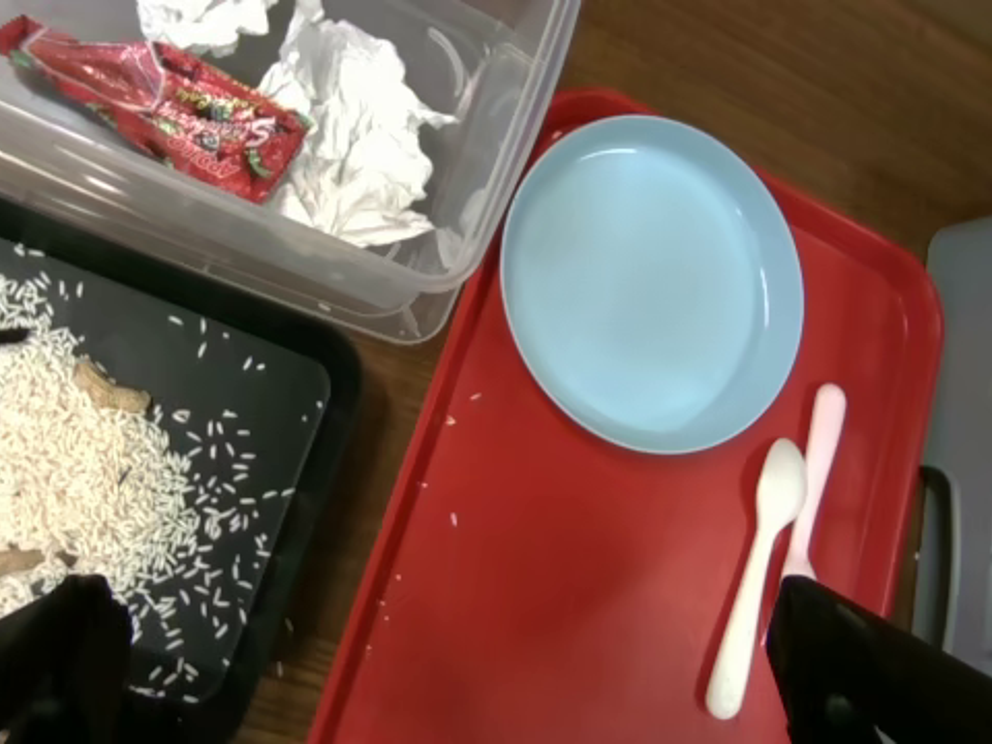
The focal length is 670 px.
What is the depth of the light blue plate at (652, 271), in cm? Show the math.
Physical span ≈ 18.7 cm
Opposite edges: (653, 118), (653, 451)
Span in pixels = 451 - 118 = 333 px
Depth = focal length * physical span / span in pixels = 670 * 18.7 / 333 = 37.6 cm
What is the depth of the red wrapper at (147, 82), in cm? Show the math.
Physical span ≈ 4.5 cm
Opposite edges: (120, 131), (168, 46)
Span in pixels = sqrt((168 - 120)^2 + (131 - 46)^2) = 98 px
Depth = focal length * physical span / span in pixels = 670 * 4.5 / 98 = 30.8 cm
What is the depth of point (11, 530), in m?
0.278
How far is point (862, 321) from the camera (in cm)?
42.0
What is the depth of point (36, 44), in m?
0.292
